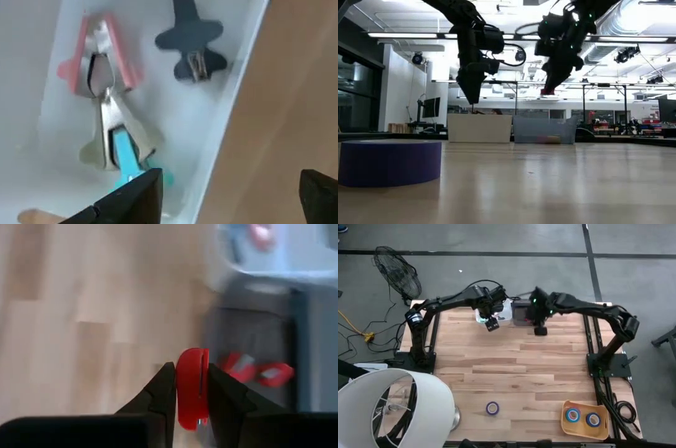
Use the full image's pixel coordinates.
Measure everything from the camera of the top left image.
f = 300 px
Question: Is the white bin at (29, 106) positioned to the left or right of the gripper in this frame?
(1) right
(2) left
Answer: 2

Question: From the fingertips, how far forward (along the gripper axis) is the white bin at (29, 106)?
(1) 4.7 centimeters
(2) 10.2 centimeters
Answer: 2

